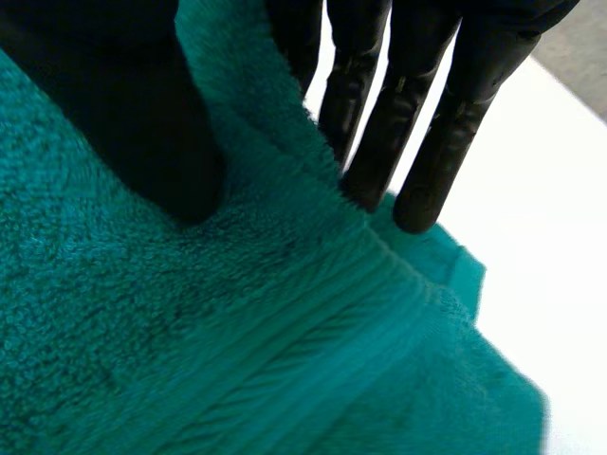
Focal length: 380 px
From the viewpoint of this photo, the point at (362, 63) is 5.1 in away.
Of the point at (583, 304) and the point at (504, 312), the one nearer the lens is the point at (504, 312).
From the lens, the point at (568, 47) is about 20.7 in away.
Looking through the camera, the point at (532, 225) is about 9.6 in away.
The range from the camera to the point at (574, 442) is 5.9 in.
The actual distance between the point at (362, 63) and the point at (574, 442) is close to 6.7 in.
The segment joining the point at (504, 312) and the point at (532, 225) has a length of 3.6 in.
